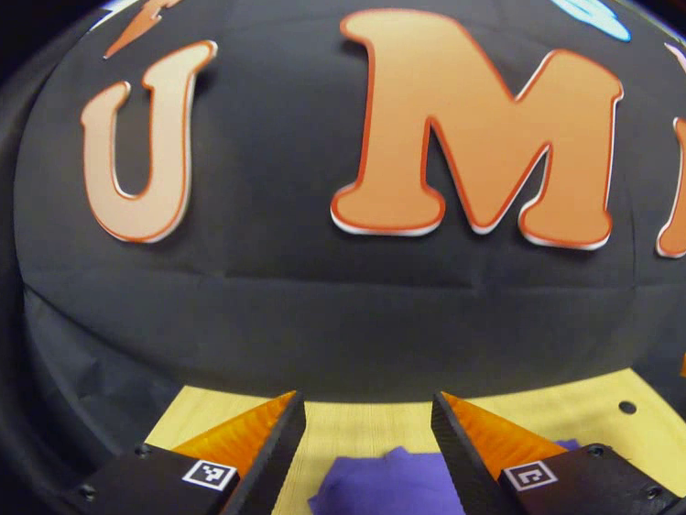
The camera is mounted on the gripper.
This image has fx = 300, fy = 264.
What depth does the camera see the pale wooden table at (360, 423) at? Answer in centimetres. 37.2 cm
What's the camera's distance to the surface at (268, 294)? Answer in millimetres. 300 mm
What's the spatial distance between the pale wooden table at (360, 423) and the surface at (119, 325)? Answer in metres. 0.398 m
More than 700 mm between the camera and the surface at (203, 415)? no
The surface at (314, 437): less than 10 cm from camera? no
